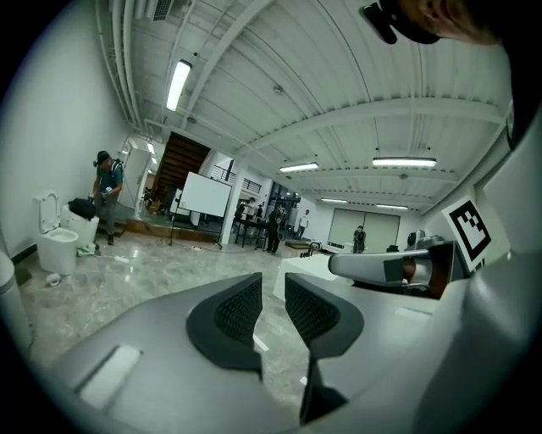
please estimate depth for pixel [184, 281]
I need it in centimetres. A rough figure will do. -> From where the picture was taken, pixel [184, 281] is about 133 cm away.
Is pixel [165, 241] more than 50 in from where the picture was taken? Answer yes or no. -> yes
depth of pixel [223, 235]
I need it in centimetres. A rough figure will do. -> The estimated depth of pixel [223, 235] from the camera is 348 cm.
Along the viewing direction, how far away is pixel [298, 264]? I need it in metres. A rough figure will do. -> From where the picture was taken, pixel [298, 264] is about 1.63 m away.
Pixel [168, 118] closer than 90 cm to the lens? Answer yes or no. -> no
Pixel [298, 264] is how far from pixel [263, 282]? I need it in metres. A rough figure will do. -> The real-world distance between pixel [263, 282] and pixel [298, 264] is approximately 0.76 m.
